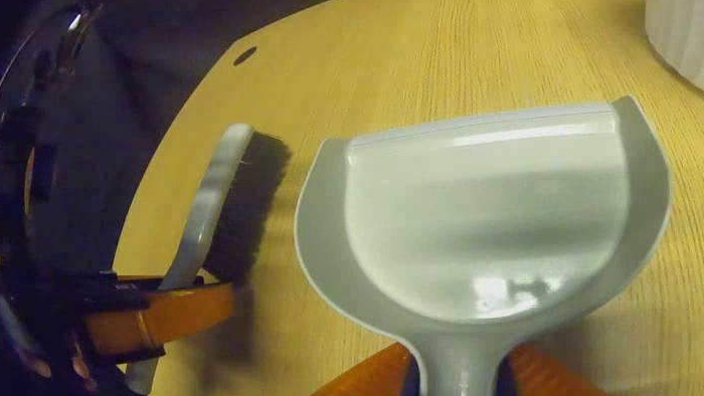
<question>What distance is the pale grey dustpan at [484, 227] from the camera at (meters)? Number only.</question>
<answer>0.154</answer>
<question>What distance is the spot at pixel [372, 352] from the camera at (meters)? Number only.</question>
<answer>0.159</answer>
<question>What distance is the spot at pixel [556, 211] from the camera at (meters)? Number only.</question>
<answer>0.138</answer>
<question>What distance is the spot at pixel [300, 332] from the camera at (meters)? Number only.</question>
<answer>0.189</answer>
